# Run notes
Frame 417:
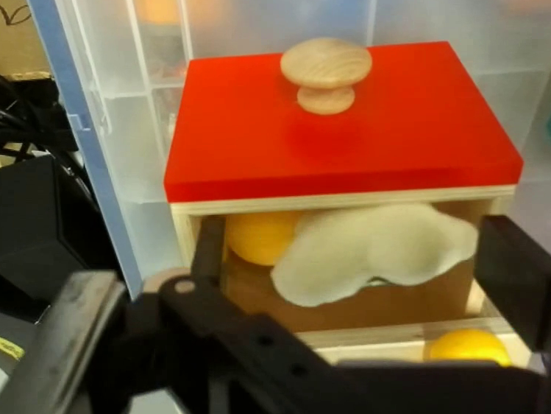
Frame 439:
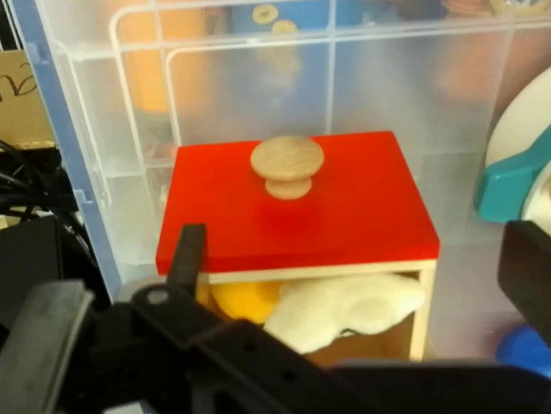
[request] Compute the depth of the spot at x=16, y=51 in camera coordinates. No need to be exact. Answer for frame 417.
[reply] 432 millimetres, roughly.
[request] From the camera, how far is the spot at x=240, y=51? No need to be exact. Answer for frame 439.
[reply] Somewhere near 266 millimetres.
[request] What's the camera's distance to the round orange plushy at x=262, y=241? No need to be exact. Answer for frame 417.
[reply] That's 202 millimetres.
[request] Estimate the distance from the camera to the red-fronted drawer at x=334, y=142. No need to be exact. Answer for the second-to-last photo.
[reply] The depth is 187 millimetres.
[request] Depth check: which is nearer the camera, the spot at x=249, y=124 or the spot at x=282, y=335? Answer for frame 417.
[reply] The spot at x=282, y=335 is in front.
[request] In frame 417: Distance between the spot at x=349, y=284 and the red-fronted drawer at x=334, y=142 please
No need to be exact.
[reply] 49 millimetres or so.
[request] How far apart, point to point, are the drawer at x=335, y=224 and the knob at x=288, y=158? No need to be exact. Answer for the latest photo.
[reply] That's roughly 35 millimetres.
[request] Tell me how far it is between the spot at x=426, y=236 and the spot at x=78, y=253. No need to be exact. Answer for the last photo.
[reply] Approximately 378 millimetres.
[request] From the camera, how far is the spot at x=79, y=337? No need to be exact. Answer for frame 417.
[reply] Its depth is about 98 millimetres.
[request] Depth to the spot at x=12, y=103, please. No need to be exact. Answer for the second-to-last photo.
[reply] Close to 410 millimetres.
